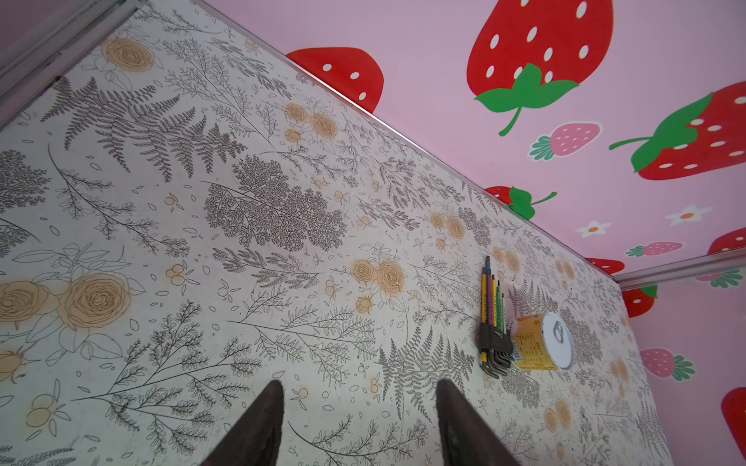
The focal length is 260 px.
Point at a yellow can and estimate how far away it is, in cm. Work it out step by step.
Location: (542, 340)
Endpoints: (513, 342), (572, 340)
Size in the image = sqrt((572 - 513)^2 + (342 - 340)^2) = 59 px
True size ≈ 8.9 cm
Depth = focal length * true size / size in the image = 260 * 8.9 / 59 = 39.2 cm
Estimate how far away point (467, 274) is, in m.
0.416
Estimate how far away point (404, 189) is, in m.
0.411
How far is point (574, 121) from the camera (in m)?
0.418
